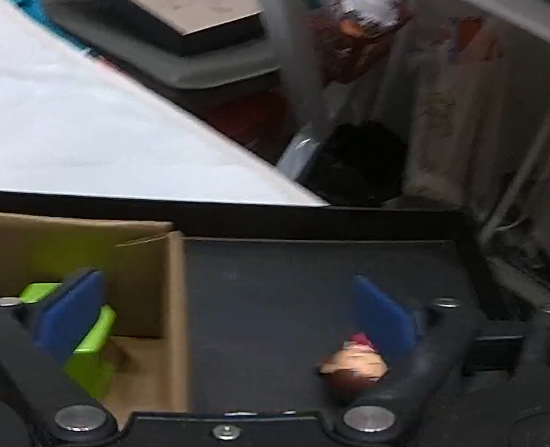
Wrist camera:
I want the one farther from the camera, point (75, 190) or point (301, 146).
Options: point (75, 190) | point (301, 146)
point (301, 146)
Need depth of point (24, 209) from the camera.
Options: 52.4 cm | 30.5 cm
30.5 cm
Work out how far point (548, 264) is from point (75, 190).
Options: 67.6 cm | 30.8 cm | 148.1 cm
67.6 cm
Quick one: depth of point (522, 217)?
Options: 32.6 cm | 7.0 cm | 70.1 cm | 15.1 cm
70.1 cm
